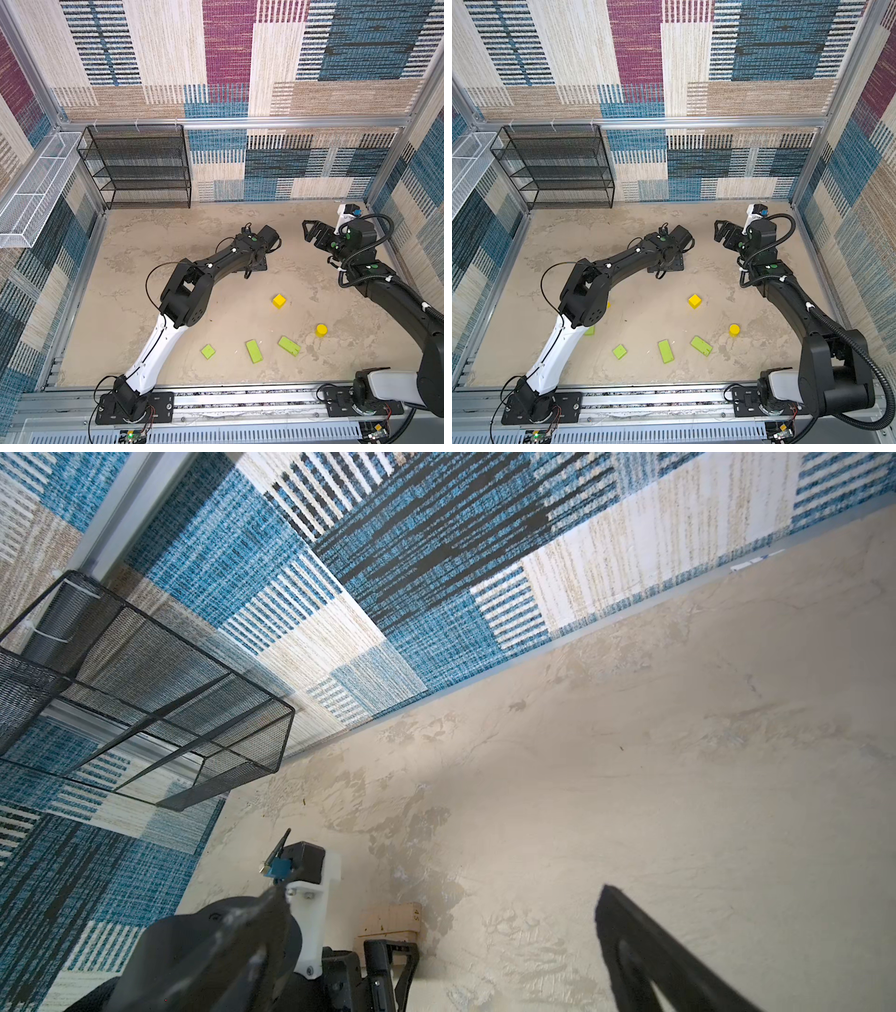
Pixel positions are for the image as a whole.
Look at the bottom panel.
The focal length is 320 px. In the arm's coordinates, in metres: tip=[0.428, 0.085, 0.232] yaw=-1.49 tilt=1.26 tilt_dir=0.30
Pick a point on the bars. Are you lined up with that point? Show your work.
Bars: at (390, 917)
Spot straight below the gripper: (602, 976)
Error right in the picture ≈ -0.192 m
Error up in the picture ≈ 0.056 m
Picture right, in the arm's axes = (cos(yaw), sin(yaw)) = (cos(-1.49), sin(-1.49)) = (0.081, -0.997)
Picture up, in the arm's axes = (-sin(yaw), cos(yaw)) = (0.997, 0.081)
Move = error right × picture right + error up × picture up = -0.192 × (0.081, -0.997) + 0.056 × (0.997, 0.081) = (0.040, 0.196) m
Goal = tip + move = (0.428, 0.085) + (0.040, 0.196) = (0.468, 0.281) m
Length of the move = √(0.040² + 0.196²) = 0.200 m
Lined up (within 0.02 m)? 0.200 ≥ 0.02, so no
